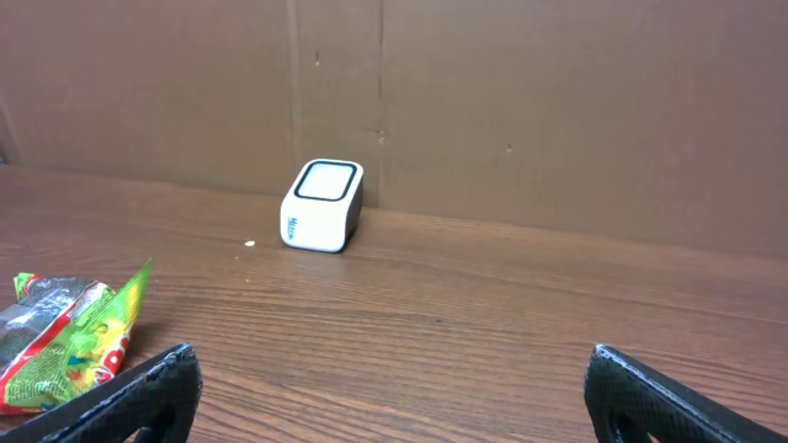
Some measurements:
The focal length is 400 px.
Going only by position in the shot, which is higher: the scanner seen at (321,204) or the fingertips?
The scanner seen at (321,204) is higher in the shot.
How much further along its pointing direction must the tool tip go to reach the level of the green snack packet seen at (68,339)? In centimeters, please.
Approx. 16.6 cm.
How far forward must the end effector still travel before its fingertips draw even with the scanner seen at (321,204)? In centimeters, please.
Looks like 40.2 cm.
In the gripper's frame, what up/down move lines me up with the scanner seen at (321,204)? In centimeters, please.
For the arm to point straight at the scanner seen at (321,204), its up/down shift in the gripper frame is 12.4 cm down.
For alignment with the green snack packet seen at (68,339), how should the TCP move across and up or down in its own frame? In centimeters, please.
The gripper should go 25.0 cm to the left and 13.9 cm down.
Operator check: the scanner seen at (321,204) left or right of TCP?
From what I can see, left.
